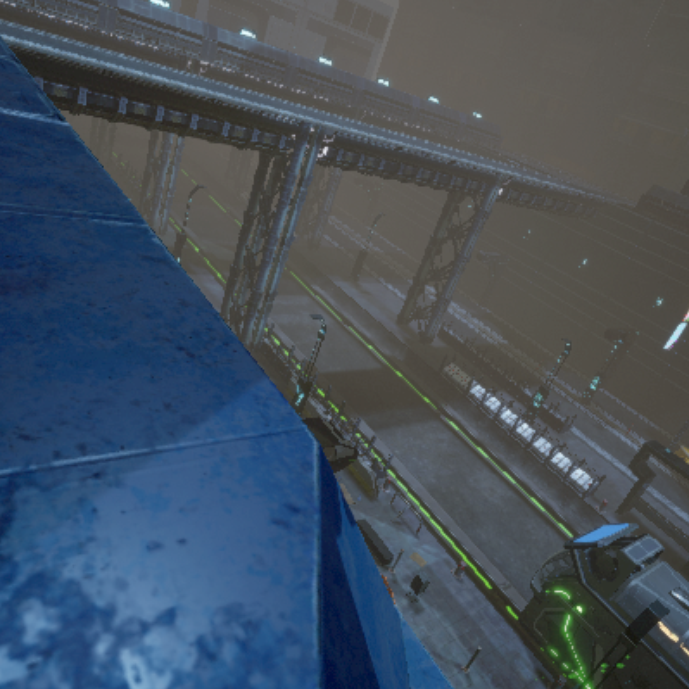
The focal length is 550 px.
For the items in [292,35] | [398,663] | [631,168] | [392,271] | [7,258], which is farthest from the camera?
[292,35]

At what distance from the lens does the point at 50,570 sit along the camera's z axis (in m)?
0.55

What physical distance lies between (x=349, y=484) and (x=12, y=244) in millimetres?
22435

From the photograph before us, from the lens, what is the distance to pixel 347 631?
0.76 m

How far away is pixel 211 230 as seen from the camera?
4644 centimetres

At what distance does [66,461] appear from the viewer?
0.67m

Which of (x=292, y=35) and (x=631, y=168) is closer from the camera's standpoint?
(x=631, y=168)

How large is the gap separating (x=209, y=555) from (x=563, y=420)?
36720 mm

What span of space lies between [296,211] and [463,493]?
15.5 meters

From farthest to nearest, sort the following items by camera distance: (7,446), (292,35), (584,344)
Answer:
(292,35) → (584,344) → (7,446)

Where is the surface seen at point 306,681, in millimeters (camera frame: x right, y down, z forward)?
(-38, 325, 546)

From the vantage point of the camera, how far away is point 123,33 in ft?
101

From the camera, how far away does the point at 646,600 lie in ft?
58.8

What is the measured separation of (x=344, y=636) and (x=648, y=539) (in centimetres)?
2028

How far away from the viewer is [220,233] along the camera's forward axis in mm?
46402

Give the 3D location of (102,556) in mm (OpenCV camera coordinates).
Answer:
(-255, 222, 584)

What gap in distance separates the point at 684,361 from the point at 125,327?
4270 centimetres

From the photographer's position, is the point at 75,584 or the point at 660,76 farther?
the point at 660,76

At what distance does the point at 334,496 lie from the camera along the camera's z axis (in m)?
0.90

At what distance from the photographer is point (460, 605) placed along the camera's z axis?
19306 mm

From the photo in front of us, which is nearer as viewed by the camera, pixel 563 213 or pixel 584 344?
pixel 563 213

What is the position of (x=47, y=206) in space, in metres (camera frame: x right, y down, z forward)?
(-0.72, -0.34, 1.32)

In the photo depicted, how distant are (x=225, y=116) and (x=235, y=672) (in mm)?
23249
